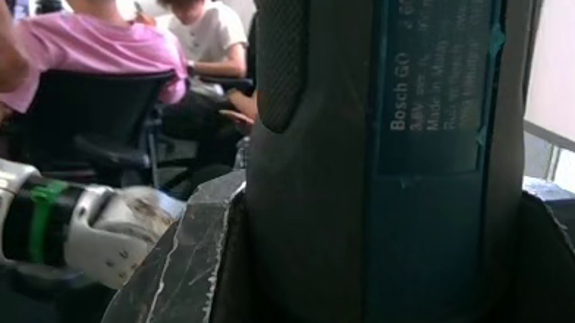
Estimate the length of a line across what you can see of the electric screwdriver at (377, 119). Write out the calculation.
Physical size ≈ 3.2 cm
Edge pixels: (260, 116), (521, 123)
Size in pixels = √((521 - 260)² + (123 - 116)²) = 261 px
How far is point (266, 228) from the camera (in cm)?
7.5
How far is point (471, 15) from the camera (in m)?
0.06
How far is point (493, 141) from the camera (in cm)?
6.8
